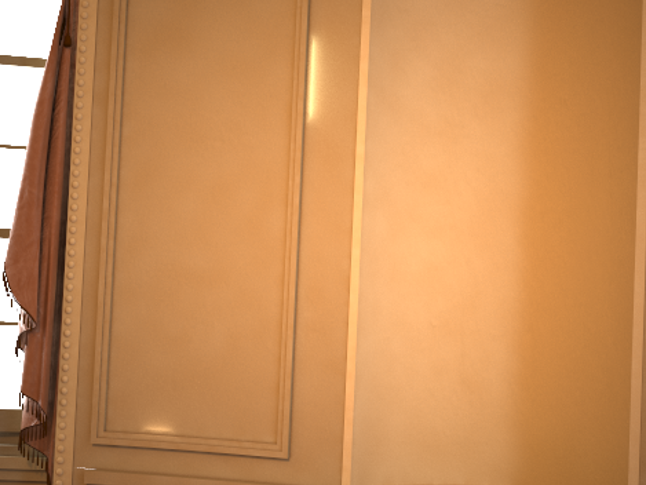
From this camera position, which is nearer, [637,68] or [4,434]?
[637,68]

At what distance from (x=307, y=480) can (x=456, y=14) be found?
1.62 metres

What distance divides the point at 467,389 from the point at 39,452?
1.55 m

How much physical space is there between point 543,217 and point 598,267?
0.27 metres

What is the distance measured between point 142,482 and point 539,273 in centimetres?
148

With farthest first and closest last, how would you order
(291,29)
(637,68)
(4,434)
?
(4,434) > (291,29) > (637,68)

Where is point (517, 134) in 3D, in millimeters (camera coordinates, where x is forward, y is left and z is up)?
(4092, -653, 363)

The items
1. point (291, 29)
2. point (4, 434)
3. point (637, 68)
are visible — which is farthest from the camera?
point (4, 434)

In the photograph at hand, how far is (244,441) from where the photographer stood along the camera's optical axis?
397cm

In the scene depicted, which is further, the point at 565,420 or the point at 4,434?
the point at 4,434

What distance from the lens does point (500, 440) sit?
4042mm

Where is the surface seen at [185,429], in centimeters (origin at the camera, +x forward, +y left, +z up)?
(405, 45, -62)

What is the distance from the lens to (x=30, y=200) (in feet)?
13.5

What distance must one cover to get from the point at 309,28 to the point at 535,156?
861 millimetres

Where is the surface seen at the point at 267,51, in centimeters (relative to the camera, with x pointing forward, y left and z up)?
(405, 18, 63)

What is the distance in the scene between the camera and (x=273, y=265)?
13.1ft

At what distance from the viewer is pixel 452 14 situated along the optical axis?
4.12 m

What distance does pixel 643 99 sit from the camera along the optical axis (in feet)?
11.1

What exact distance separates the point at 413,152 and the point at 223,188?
641mm

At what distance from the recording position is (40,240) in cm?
415

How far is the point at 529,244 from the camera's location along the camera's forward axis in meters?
4.05

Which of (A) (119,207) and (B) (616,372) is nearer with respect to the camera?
(B) (616,372)

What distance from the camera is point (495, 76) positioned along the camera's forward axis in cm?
412
